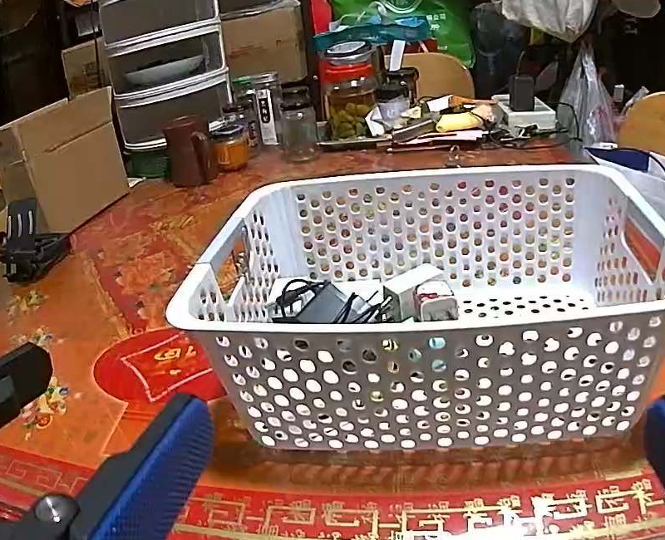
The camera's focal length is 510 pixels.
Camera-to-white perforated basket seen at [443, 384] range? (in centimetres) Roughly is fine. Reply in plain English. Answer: From where the picture was taken, the white perforated basket seen at [443, 384] is about 27 cm away.
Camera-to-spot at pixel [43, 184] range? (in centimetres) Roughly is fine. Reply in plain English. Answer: From where the picture was taken, the spot at pixel [43, 184] is about 73 cm away.
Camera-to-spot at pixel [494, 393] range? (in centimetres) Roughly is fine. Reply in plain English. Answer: From where the picture was taken, the spot at pixel [494, 393] is about 27 cm away.
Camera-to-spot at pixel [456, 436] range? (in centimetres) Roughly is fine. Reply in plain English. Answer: From where the picture was taken, the spot at pixel [456, 436] is about 30 cm away.
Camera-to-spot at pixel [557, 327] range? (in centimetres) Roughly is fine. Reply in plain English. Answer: From where the picture was taken, the spot at pixel [557, 327] is about 24 cm away.
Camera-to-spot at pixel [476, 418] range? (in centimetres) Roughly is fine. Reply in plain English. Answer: From where the picture was taken, the spot at pixel [476, 418] is about 29 cm away.
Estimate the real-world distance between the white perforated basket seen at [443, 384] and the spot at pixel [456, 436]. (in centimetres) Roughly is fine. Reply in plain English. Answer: The real-world distance between the white perforated basket seen at [443, 384] and the spot at pixel [456, 436] is approximately 5 cm.
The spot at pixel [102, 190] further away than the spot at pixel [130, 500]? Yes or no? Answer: Yes.
